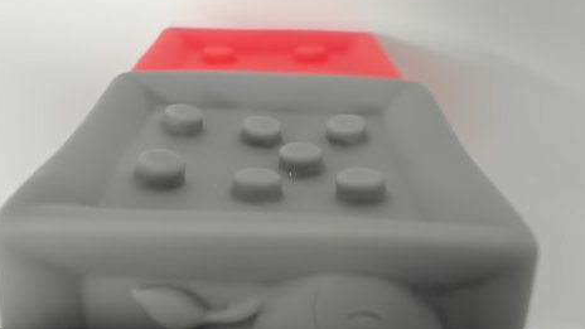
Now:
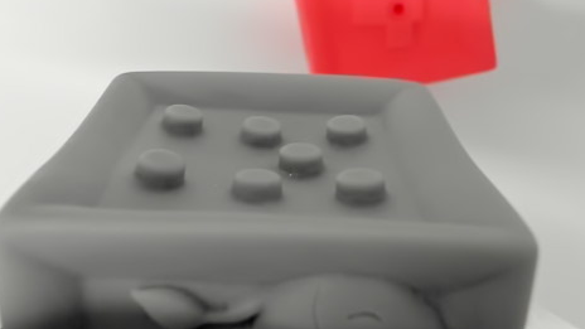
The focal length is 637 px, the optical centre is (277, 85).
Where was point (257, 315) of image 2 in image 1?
moved
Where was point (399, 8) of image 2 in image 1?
hidden
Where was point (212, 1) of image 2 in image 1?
[53, 114]
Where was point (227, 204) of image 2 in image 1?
moved
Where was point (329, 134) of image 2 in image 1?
moved
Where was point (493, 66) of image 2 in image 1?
out of view
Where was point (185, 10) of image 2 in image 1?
[14, 118]
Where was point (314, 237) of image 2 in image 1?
moved
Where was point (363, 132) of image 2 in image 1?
moved
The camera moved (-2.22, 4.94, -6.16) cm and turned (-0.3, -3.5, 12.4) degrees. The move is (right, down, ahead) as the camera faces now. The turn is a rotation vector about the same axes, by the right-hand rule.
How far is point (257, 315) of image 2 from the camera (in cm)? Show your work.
Match in image 1: it moved, so can't triangulate
Estimated depth ≈ 7.1 cm
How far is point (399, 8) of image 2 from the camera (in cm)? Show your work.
Match in image 1: hidden, so can't triangulate
Estimated depth ≈ 18.5 cm
